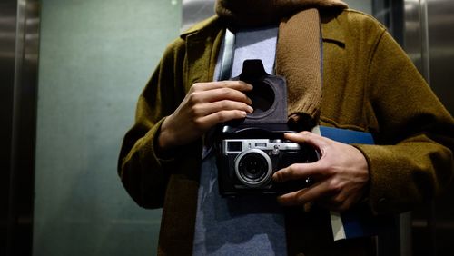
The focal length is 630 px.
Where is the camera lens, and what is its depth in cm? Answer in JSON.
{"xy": [253, 168], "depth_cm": 92.2}
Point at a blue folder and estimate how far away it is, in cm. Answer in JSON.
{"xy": [361, 211], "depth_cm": 94.2}
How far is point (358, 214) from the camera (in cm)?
93.9
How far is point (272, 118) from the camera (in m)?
0.928
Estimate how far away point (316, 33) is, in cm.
102.0
